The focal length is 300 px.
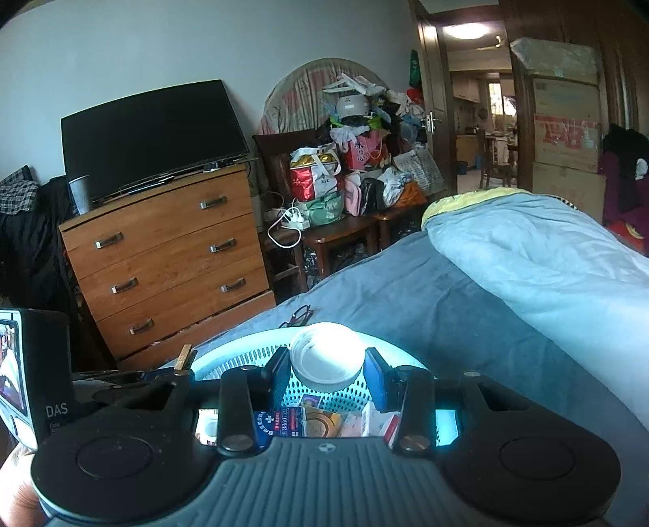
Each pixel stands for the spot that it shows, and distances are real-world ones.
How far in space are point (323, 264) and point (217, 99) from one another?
41.46 inches

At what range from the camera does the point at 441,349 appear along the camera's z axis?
56.1 centimetres

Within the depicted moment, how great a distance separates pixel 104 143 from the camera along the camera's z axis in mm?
976

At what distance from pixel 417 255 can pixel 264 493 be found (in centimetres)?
95.2

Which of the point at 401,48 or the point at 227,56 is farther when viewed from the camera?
the point at 401,48

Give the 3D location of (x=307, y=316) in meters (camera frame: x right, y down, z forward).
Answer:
(-0.049, 0.080, 0.696)

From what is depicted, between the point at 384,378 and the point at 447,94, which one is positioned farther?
the point at 447,94

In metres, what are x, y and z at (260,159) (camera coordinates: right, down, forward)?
(-0.390, -0.694, 1.599)

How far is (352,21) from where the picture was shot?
166.7cm

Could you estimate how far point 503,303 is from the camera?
2.165ft

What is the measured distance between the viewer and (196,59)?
3.913ft

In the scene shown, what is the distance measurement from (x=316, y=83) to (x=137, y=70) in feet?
3.689

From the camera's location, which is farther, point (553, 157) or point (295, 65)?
point (295, 65)

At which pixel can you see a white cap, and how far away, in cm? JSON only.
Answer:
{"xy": [327, 359], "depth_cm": 12.6}

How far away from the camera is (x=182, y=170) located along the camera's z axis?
118.0 cm

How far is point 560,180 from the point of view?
120.7 cm

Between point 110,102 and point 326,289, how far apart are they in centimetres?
138.5

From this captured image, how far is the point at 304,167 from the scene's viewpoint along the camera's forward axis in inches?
59.79
